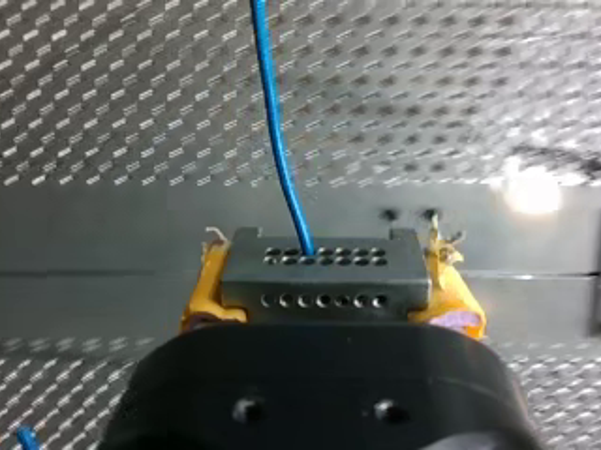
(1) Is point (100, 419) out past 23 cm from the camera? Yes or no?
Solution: yes
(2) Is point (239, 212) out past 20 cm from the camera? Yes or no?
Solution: yes
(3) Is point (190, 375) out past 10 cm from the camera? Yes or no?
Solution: no
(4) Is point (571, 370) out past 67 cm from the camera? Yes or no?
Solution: no
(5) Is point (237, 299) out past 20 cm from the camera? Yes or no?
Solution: no
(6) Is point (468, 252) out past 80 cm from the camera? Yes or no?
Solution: no
